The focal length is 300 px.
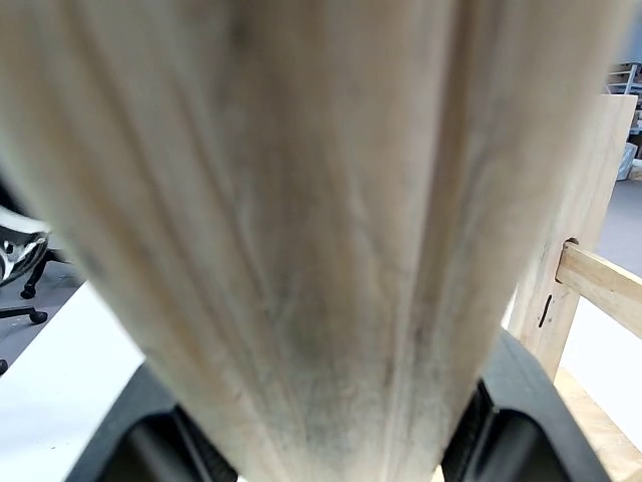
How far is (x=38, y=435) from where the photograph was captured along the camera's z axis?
237mm

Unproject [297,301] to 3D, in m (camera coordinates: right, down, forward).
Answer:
(-0.007, 0.010, 0.063)

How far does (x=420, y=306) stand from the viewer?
6.3 centimetres

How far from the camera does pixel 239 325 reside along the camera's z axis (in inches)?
2.53

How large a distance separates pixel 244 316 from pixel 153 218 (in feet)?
0.087

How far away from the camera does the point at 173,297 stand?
0.204 feet

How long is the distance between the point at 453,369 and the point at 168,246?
6.6cm

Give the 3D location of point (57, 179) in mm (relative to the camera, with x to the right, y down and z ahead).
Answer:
(-54, -15, 60)

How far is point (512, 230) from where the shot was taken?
6.1 centimetres

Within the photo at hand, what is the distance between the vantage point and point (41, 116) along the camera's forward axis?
5.8 cm

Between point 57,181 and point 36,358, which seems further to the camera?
point 36,358

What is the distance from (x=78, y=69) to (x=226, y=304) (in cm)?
5.3

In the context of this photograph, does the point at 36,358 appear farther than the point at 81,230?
Yes

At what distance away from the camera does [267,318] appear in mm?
64

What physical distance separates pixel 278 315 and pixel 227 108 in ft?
0.136

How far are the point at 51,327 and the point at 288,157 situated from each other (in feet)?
1.489

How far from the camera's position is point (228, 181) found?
5.9cm

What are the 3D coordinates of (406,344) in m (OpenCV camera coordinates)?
(0.016, 0.019, 0.065)

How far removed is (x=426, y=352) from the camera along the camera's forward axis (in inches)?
2.58

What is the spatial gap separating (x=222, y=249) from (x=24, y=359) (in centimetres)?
40.5

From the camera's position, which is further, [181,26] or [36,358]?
[36,358]
